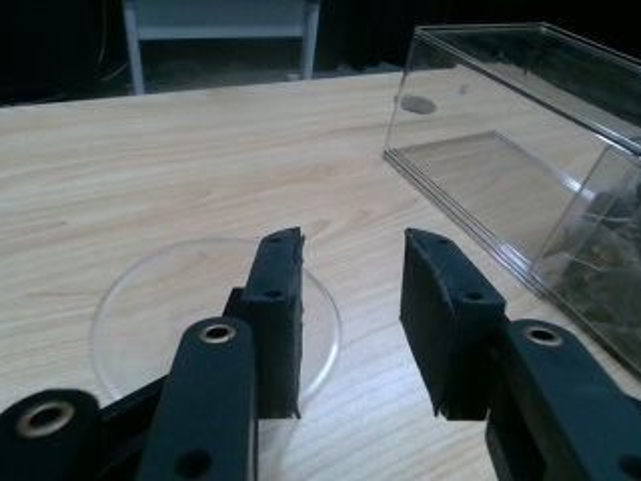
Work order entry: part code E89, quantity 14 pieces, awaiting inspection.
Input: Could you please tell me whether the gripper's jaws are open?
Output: Yes, they are open.
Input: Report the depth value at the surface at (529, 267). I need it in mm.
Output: 288 millimeters.
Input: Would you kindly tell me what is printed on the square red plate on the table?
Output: The plate-like item on the table is actually round and transparent, not square and red, and no print is visible on it.
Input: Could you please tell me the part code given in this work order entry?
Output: The part code given in the work order entry is E89.
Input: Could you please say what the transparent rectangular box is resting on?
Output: A light wood-grain tabletop.
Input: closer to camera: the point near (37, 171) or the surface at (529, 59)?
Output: The point near (37, 171).
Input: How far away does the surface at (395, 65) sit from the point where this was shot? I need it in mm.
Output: 2342 millimeters.
